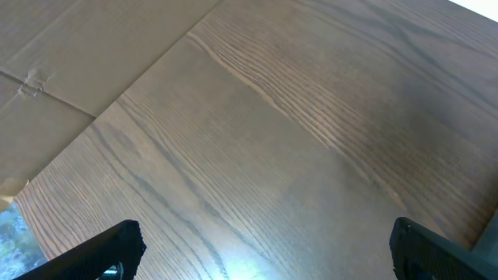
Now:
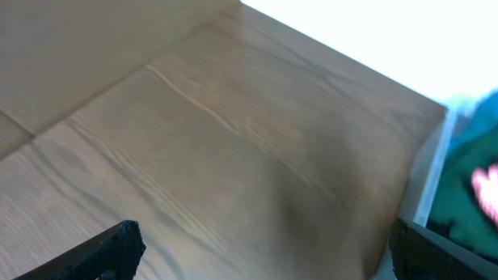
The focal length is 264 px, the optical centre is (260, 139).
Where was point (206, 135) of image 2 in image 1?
[250, 116]
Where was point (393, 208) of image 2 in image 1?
[481, 218]
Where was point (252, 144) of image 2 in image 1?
[302, 127]
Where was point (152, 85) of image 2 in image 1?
[194, 57]
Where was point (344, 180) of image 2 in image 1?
[415, 176]
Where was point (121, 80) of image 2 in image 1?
[164, 53]
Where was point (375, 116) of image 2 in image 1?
[473, 88]
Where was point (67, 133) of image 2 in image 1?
[119, 114]
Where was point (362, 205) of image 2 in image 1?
[436, 211]
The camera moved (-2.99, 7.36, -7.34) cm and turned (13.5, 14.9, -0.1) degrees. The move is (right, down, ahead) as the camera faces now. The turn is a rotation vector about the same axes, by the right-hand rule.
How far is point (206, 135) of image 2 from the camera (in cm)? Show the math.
Match in image 1: (250, 116)
Lens distortion: small
With the camera's turn undone = (250, 116) rotated by (-13.5, -14.9, 0.1) degrees = (178, 179)
Disparity in y = 179 - 135 = 44 px
Pixels from centre = 179 - 139 = 40 px
Depth = (focal length * move down - pixels from centre * move ahead) / disparity = (264 * 7.36 - 40 * (-7.34)) / 44 = (1943.04 - (-293.6)) / 44 = 2236.64 / 44 = 50.8 cm
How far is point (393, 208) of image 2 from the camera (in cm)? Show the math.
Match in image 1: (481, 218)
Lens distortion: small
With the camera's turn undone = (481, 218) rotated by (-13.5, -14.9, 0.1) degrees = (397, 273)
Disparity in y = 273 - 208 = 65 px
Pixels from centre = 273 - 139 = 134 px
Depth = (focal length * move down - pixels from centre * move ahead) / disparity = (264 * 7.36 - 134 * (-7.34)) / 65 = (1943.04 - (-983.56)) / 65 = 2926.6 / 65 = 45.0 cm
